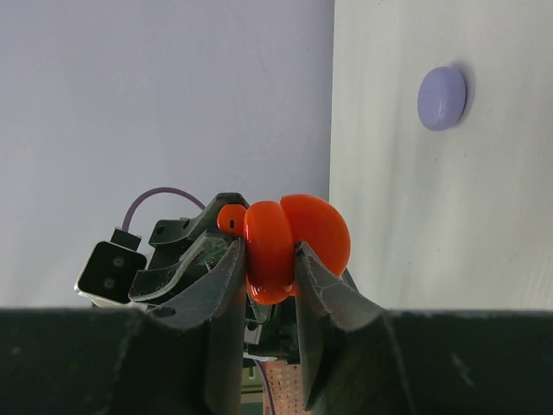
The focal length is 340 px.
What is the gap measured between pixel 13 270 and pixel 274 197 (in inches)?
27.22

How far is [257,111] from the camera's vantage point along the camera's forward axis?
74.3 cm

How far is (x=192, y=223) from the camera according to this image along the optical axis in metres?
0.216

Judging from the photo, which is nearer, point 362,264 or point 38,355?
point 38,355

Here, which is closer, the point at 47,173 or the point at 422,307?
the point at 422,307

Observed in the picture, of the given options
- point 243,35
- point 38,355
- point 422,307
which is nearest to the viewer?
point 38,355

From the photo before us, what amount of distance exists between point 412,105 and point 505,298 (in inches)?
8.02

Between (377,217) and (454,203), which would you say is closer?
(454,203)

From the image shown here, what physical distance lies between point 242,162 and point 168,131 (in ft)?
0.581

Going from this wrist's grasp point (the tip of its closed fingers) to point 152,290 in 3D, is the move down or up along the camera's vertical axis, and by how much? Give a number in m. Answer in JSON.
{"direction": "down", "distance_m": 0.036}

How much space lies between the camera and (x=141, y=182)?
786mm

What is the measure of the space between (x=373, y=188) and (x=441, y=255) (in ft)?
0.613

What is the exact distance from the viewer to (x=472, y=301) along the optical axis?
0.255 metres

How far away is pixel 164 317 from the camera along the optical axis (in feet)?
0.226

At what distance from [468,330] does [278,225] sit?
104 mm

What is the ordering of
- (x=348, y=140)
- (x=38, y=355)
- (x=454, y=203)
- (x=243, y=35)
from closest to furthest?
(x=38, y=355) < (x=454, y=203) < (x=348, y=140) < (x=243, y=35)

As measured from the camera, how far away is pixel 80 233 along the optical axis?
2.706 ft

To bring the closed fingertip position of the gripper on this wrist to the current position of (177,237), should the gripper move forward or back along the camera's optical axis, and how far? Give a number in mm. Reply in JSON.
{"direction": "forward", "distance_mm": 81}

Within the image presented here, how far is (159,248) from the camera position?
0.815ft

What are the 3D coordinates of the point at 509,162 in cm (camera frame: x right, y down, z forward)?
(14.7, -2.9, 21.0)

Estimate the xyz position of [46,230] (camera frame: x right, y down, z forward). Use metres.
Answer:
(-0.562, 0.053, 0.816)

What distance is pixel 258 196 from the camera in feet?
2.658

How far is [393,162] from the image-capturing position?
15.60 inches

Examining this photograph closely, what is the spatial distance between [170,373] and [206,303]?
32 millimetres

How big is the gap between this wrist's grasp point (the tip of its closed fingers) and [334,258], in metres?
0.030

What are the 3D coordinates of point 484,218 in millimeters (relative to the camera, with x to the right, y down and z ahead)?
(147, 7, 237)

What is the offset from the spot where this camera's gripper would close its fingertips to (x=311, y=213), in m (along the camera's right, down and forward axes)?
(0.018, -0.015, 0.005)
